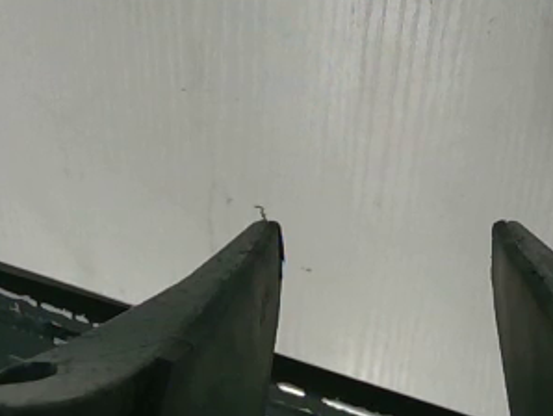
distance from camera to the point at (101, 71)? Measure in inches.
11.4 inches
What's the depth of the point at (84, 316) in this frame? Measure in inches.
13.9 inches
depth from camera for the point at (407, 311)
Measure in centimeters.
26.6 centimeters
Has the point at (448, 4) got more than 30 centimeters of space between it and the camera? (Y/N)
N
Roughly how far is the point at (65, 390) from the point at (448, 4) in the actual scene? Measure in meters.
0.176 meters
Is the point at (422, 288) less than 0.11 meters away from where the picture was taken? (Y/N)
N
